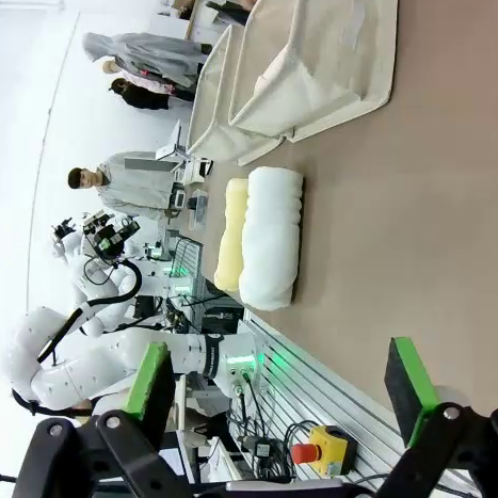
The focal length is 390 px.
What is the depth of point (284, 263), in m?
0.551
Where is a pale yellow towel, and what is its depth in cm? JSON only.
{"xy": [229, 263], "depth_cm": 69.8}
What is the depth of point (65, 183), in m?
4.560
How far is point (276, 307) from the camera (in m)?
0.570
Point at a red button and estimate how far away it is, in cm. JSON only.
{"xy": [303, 454], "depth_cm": 60.5}
